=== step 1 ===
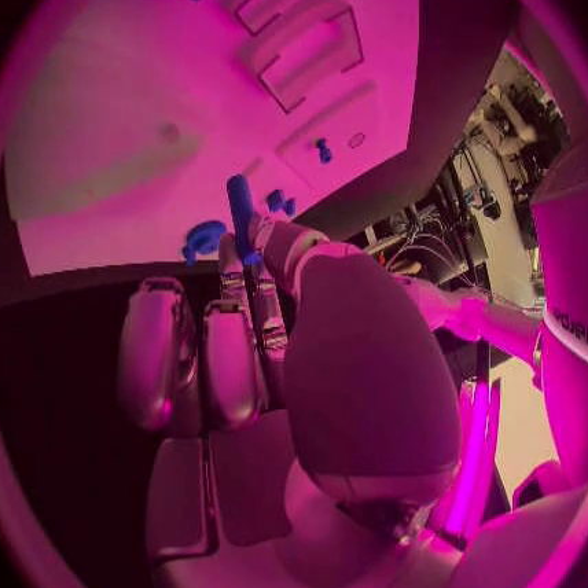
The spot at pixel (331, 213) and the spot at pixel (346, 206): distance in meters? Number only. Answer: 0.039
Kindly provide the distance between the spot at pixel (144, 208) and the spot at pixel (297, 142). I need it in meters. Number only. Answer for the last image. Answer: 0.167
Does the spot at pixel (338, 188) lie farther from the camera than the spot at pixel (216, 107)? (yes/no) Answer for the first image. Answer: Yes.
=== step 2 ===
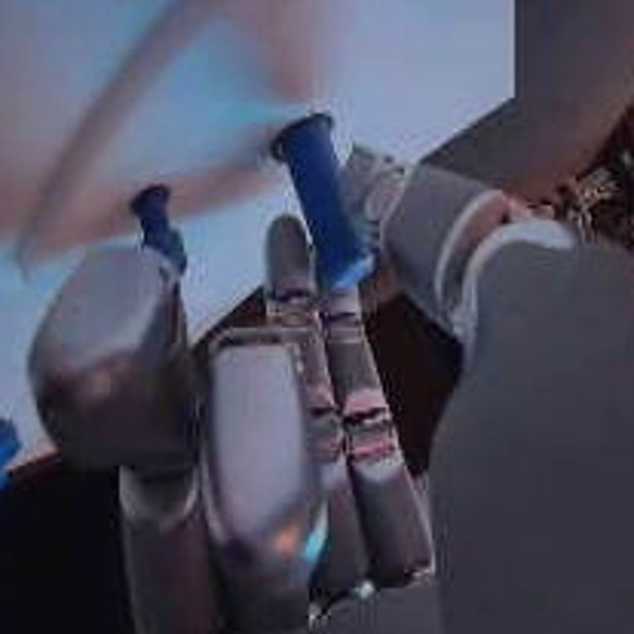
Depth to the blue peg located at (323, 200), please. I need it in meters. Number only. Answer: 0.123
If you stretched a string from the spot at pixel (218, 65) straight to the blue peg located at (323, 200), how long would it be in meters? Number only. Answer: 0.044
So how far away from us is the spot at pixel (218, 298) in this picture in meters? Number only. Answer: 0.249
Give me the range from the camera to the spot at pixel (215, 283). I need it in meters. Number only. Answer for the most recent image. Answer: 0.222
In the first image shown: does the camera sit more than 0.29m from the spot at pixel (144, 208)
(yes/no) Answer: No.
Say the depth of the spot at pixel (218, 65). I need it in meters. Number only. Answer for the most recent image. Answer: 0.096
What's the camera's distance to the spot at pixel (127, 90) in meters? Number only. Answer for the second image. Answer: 0.088
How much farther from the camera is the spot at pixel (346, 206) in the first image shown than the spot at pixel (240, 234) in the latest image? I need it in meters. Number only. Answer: 0.218
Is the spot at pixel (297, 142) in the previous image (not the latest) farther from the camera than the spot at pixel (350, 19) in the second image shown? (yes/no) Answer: Yes.
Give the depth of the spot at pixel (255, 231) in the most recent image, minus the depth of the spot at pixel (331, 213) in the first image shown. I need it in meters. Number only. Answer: -0.216
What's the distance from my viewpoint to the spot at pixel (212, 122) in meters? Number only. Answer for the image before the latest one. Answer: 0.114
